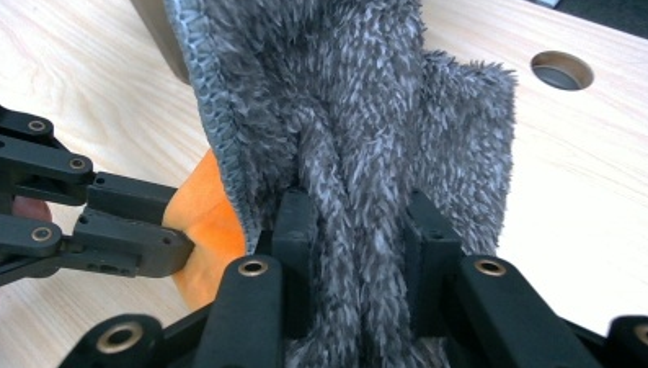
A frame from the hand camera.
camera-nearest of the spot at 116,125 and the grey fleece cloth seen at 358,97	grey fleece cloth seen at 358,97
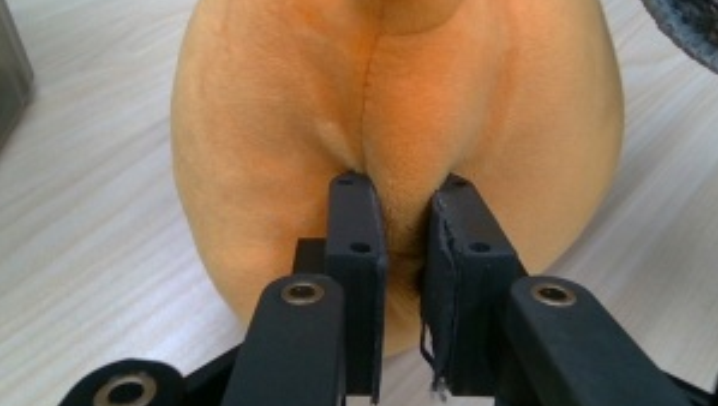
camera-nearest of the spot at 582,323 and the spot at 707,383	spot at 582,323
